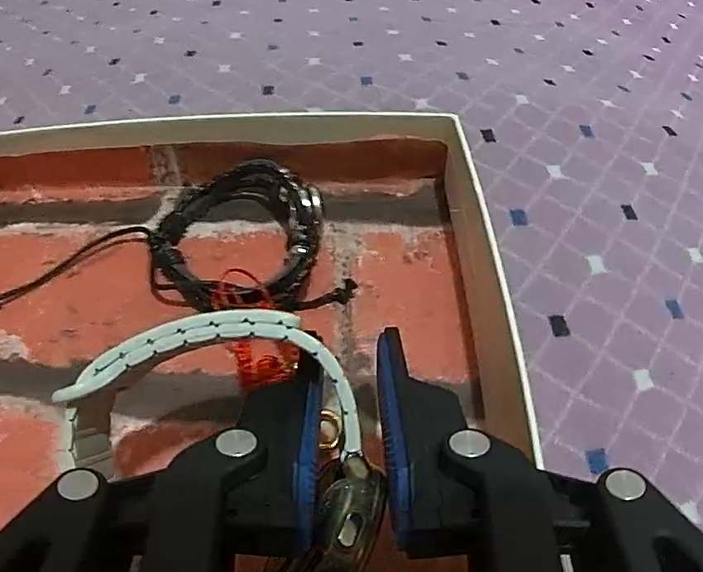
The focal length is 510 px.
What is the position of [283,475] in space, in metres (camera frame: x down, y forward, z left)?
(0.030, 0.076, 0.010)

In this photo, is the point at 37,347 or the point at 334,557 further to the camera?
the point at 37,347

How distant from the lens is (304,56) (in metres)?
0.28

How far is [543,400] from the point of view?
151 mm

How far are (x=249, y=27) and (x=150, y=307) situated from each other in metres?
0.23

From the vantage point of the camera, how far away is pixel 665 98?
0.852ft

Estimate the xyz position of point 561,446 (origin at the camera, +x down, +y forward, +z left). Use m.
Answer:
(0.050, 0.141, -0.063)

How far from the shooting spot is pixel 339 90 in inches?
9.94

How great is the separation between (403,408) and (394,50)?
0.839 feet

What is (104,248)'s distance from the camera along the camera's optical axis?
7.37 inches

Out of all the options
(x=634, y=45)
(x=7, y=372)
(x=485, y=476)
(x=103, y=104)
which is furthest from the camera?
(x=634, y=45)

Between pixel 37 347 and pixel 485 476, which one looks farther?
pixel 37 347

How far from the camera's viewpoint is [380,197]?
0.20 metres

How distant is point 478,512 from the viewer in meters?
0.07

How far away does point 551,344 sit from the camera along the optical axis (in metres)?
0.16

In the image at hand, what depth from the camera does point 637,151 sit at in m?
0.22

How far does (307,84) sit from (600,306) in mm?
186

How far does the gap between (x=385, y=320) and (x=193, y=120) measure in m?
0.11

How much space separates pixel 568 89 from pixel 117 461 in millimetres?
284

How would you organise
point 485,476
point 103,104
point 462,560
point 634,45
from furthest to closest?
point 634,45
point 103,104
point 462,560
point 485,476

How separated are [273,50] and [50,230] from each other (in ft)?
0.57

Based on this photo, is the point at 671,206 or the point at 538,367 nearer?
the point at 538,367

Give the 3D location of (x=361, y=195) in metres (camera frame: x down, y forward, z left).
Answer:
(-0.036, 0.204, -0.004)
